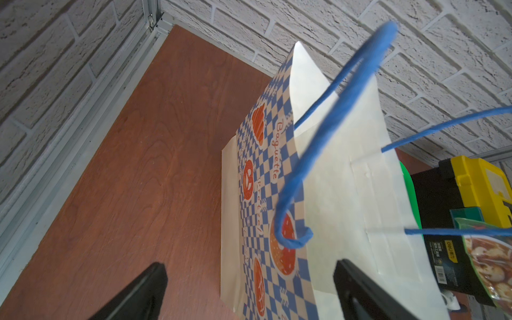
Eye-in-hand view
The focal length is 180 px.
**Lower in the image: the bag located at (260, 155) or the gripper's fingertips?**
the gripper's fingertips

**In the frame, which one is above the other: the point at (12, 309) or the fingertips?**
the fingertips

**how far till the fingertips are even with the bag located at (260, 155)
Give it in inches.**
approx. 4.8 in

